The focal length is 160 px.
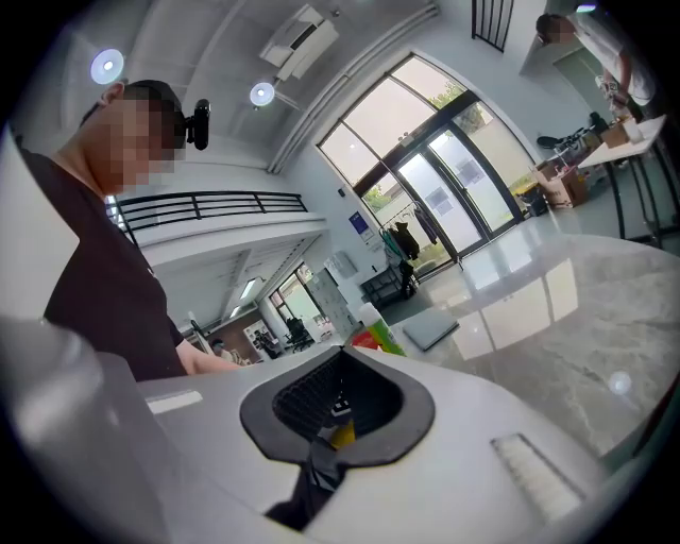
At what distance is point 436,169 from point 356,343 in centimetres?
353.7

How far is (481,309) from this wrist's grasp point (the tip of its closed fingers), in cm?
57.1

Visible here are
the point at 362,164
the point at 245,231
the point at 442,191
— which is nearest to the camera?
the point at 245,231

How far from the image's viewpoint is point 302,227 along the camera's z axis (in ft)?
10.751

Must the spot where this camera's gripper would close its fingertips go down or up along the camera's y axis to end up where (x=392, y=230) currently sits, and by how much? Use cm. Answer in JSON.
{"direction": "up", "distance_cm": 80.9}

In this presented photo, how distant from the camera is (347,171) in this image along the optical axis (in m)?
3.539

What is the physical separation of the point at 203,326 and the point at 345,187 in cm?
608.7

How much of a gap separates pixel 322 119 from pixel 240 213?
3.041 meters

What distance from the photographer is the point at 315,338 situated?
474.9 cm

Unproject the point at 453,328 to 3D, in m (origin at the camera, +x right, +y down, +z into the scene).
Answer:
(0.364, 0.204, 0.454)

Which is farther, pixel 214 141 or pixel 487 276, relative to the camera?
pixel 214 141

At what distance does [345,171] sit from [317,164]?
2.569 feet

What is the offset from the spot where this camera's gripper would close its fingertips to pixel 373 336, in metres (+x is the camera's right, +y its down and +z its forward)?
(0.096, 0.152, 0.345)

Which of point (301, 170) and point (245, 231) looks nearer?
point (245, 231)

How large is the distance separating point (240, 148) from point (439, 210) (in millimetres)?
5074

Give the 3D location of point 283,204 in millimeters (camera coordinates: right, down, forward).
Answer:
(-1443, -1507, 3557)

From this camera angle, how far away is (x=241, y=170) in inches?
125.68

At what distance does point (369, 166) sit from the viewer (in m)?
3.261

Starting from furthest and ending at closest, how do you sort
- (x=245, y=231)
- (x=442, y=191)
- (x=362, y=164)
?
(x=362, y=164) → (x=442, y=191) → (x=245, y=231)

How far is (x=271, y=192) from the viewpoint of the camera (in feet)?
11.083

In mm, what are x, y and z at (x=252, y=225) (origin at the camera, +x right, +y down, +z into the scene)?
(-1511, -693, 2407)

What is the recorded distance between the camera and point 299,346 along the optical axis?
15.834 feet

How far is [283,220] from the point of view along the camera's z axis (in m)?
2.905

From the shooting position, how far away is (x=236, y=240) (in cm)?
210.7

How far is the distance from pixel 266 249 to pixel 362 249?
2.234 metres

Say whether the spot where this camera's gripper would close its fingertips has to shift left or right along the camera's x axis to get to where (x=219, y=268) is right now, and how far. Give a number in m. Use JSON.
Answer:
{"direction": "left", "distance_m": 2.497}

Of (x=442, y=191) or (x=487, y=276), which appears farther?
(x=442, y=191)
